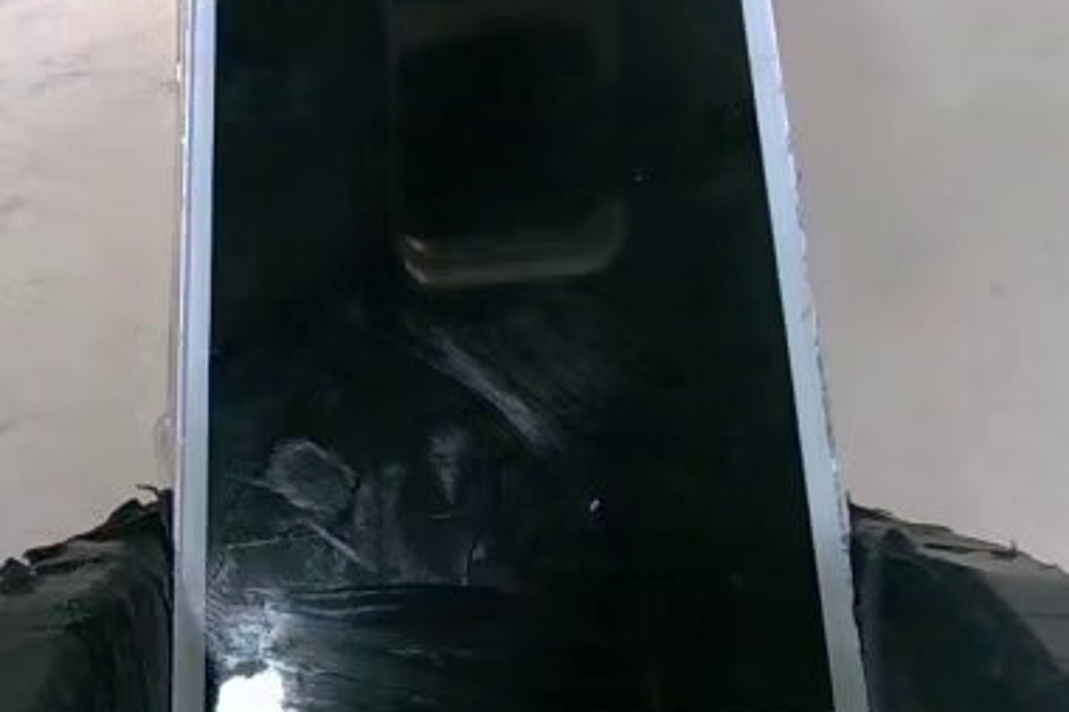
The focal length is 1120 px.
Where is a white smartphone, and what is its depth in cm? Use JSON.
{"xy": [521, 657], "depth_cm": 8.8}
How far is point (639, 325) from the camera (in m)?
0.095
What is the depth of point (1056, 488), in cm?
11.5
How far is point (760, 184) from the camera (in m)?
0.097
